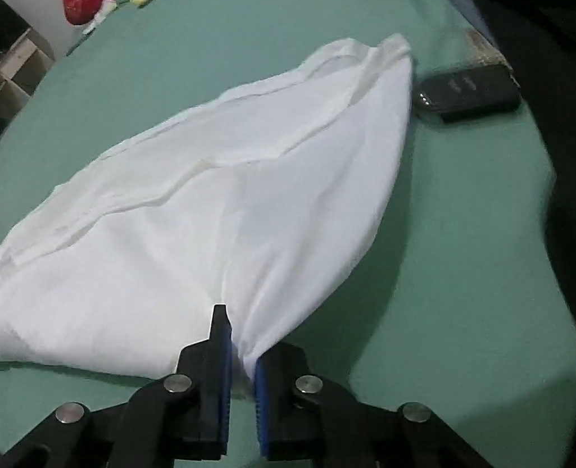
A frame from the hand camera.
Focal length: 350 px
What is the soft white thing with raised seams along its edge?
It is a piece of white cloth.
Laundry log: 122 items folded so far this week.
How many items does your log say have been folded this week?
The log says 122 items have been folded this week.
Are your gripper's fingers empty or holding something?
Holding something
The spot at (344,356) to the black remote near (467,93), how far?
roughly 0.146 m
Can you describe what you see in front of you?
My black gripper is at the bottom of the view, with a white cloth bunched up between its fingers. The cloth lies over a green surface. A small dark object sits near the upper right, and part of something red shows at the top left.
Please estimate how far the spot at (266,85) lies from the spot at (33,323).
roughly 0.252 m
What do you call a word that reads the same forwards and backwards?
A word that reads the same in both directions is called a palindrome.
